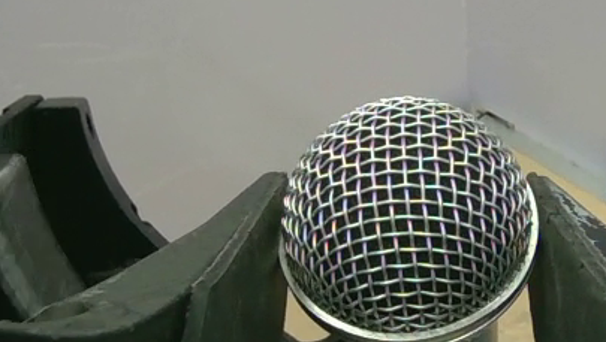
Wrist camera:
depth of the spot at (x=6, y=38)
Measure in inches.
=> 17.2 in
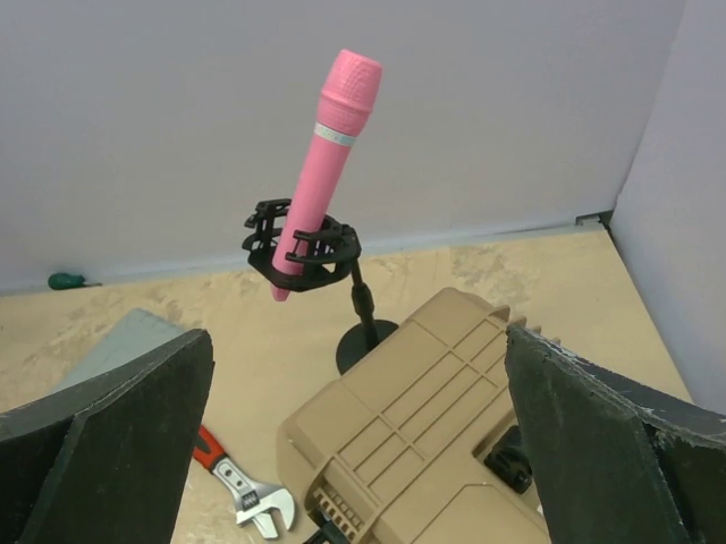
depth of the spot at (x=683, y=150)
Measure in inches.
=> 23.6 in
